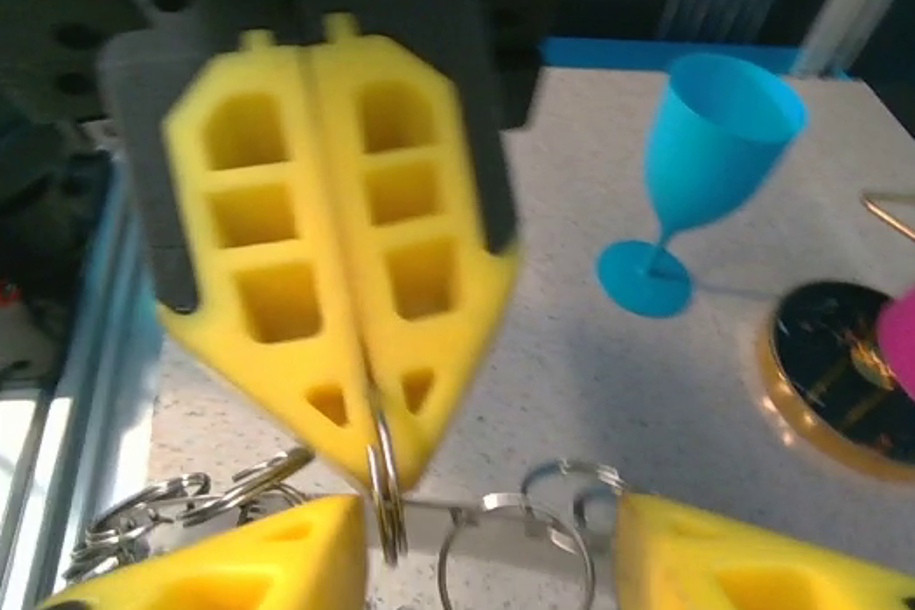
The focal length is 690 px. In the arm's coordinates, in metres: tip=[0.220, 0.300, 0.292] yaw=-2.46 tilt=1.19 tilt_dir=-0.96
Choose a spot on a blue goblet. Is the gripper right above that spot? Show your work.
Blue goblet: at (738, 108)
Spot straight below the gripper: below the picture
Gap right in the picture ≈ 0.186 m
Gap up in the picture ≈ 0.327 m
Picture right, in the arm's axes = (cos(yaw), sin(yaw)) = (cos(-2.46), sin(-2.46)) = (-0.777, -0.630)
Picture up, in the arm's axes = (-sin(yaw), cos(yaw)) = (0.630, -0.777)
Move = gap right × picture right + gap up × picture up = 0.186 × (-0.777, -0.630) + 0.327 × (0.630, -0.777) = (0.061, -0.371) m
New position = tip + move = (0.220, 0.300) + (0.061, -0.371) = (0.281, -0.071) m
Length of the move = √(0.061² + (-0.371)²) = 0.376 m
Lined up (within 0.02 m)? 0.376 ≥ 0.02, so no
